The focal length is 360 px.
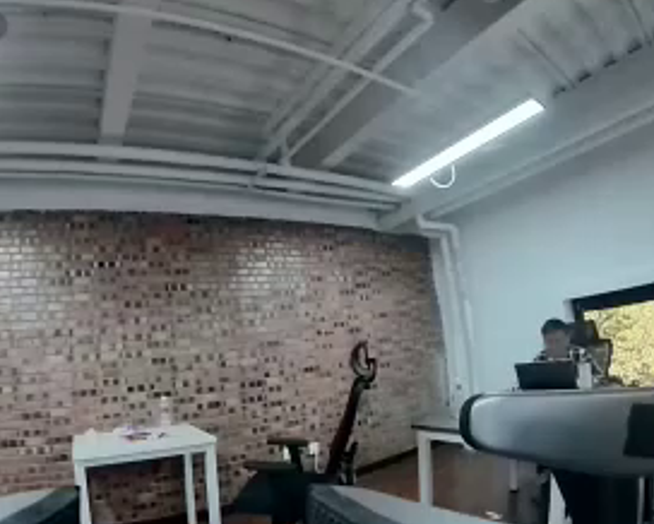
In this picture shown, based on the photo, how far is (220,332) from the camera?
2.589 meters

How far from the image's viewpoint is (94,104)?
2.035 meters

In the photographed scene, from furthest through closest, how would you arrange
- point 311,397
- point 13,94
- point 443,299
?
1. point 443,299
2. point 311,397
3. point 13,94

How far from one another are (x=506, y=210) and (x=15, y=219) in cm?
429.6

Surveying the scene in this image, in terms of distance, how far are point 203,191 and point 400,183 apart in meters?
1.536

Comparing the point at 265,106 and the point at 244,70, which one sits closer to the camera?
the point at 244,70

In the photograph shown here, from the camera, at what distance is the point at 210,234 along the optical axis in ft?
9.106

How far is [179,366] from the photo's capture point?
91.47 inches

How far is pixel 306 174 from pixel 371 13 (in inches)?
49.25

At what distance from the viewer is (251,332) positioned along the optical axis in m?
2.754

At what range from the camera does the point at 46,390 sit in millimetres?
1718

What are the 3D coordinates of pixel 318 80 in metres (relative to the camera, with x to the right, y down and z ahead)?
(-0.007, -1.151, 2.307)

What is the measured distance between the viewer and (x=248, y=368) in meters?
2.653

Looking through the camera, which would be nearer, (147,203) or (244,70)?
(244,70)

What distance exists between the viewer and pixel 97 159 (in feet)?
6.879

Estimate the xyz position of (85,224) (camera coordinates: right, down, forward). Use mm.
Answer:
(-1648, -315, 2180)

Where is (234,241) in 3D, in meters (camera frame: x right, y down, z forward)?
(-0.728, -0.176, 2.894)

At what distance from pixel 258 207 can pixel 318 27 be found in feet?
4.993

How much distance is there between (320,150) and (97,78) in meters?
1.761

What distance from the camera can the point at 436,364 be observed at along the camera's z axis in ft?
13.239

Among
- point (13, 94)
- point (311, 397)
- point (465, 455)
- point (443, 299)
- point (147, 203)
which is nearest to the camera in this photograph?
point (13, 94)

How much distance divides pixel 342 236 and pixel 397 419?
1.846 metres

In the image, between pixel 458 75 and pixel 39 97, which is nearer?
pixel 39 97
